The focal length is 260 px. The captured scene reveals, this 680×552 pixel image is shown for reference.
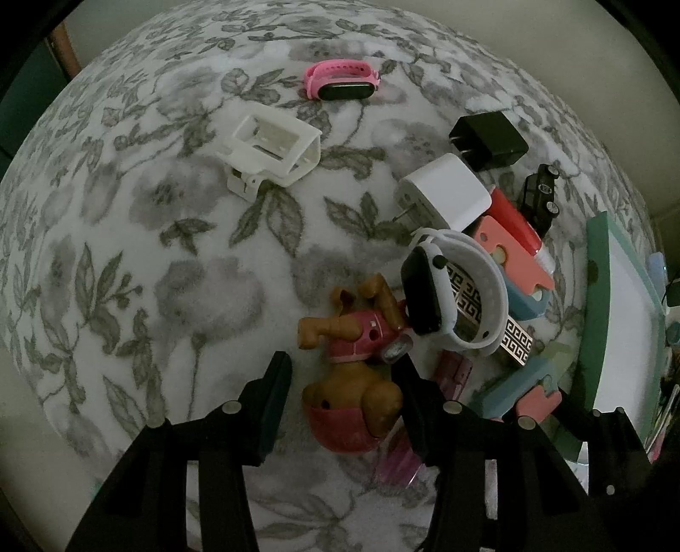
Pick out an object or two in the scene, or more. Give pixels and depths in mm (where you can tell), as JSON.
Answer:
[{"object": "toy dog", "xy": [352, 335], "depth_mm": 106}, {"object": "flowered cloth", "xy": [169, 254], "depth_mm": 128}, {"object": "white watch", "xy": [454, 292]}]

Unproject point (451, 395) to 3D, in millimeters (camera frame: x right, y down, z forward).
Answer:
(56, 52, 116)

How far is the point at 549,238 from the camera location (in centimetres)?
16.2

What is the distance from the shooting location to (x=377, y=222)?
14.4 centimetres

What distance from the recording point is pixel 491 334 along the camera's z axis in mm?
102

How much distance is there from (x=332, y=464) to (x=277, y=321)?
8.2cm

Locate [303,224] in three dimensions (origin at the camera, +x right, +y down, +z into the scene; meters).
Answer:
(-0.020, -0.037, 0.139)

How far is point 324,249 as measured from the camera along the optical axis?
138 mm

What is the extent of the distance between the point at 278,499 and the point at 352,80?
27.8cm

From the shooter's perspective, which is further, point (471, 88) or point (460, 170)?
point (471, 88)

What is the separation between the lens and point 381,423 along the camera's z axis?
0.091 metres

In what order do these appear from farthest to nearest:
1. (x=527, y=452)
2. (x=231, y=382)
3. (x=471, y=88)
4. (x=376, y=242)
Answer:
(x=471, y=88), (x=376, y=242), (x=231, y=382), (x=527, y=452)

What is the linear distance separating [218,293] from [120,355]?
0.079 metres

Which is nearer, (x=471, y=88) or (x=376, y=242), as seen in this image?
(x=376, y=242)

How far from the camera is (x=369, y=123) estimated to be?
6.26 inches

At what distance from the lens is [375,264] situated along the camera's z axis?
0.140 metres

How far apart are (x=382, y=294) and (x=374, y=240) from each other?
0.129 feet

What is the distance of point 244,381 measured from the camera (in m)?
0.121
